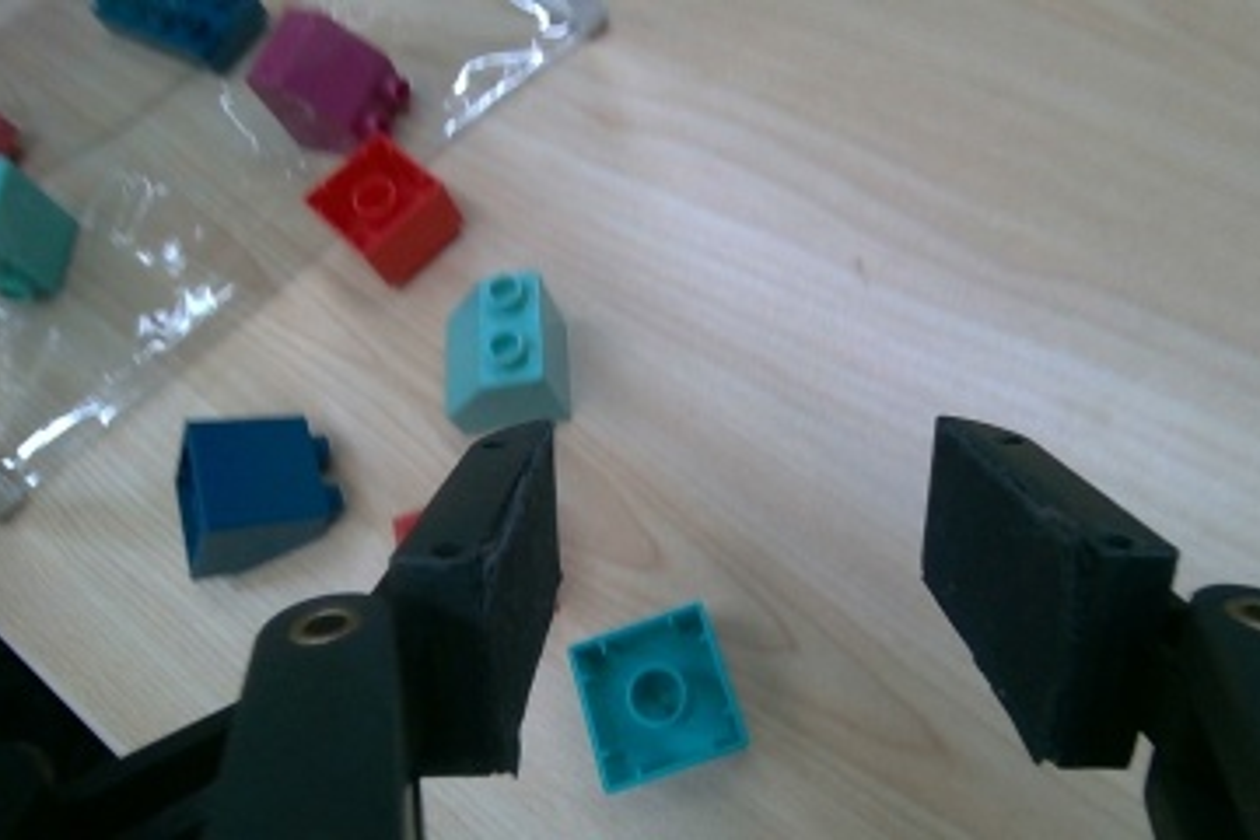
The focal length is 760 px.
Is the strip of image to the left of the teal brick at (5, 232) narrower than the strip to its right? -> Yes
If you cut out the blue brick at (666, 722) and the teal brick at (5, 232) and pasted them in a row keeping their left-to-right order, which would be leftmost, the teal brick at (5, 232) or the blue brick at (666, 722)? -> The teal brick
